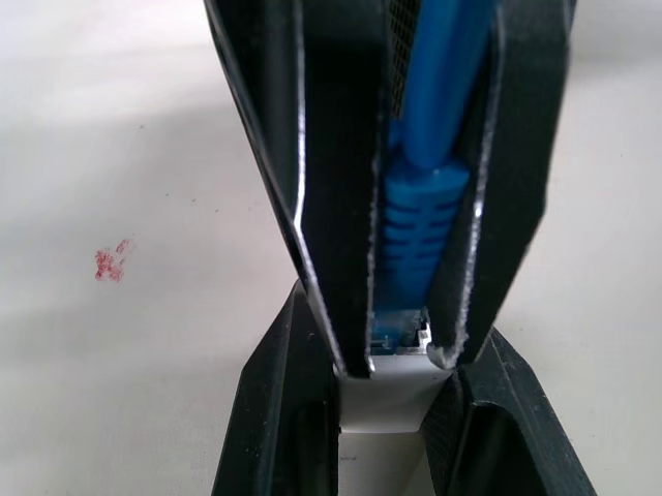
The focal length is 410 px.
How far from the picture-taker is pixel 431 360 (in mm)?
61

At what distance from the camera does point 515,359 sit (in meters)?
0.07

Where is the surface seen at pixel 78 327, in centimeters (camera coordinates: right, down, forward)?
(-7.0, 2.2, 11.2)

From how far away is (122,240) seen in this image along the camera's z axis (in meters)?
0.13

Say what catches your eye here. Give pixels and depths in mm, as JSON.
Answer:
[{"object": "white coupler", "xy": [386, 397], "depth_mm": 67}]

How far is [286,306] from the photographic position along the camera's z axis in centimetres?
7.7

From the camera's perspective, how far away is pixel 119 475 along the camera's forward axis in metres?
0.09

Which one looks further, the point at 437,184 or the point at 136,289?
the point at 136,289

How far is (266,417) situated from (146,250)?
0.08 m

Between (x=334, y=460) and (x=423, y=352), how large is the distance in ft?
0.07

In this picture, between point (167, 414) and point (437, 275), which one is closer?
point (437, 275)

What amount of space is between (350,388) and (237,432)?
18mm

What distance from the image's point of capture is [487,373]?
65 mm

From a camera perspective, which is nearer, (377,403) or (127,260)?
(377,403)

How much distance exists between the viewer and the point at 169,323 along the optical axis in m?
0.11

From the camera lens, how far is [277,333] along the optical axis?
7.1 cm

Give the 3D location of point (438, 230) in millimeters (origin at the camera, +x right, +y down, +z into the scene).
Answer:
(14, -3, 55)
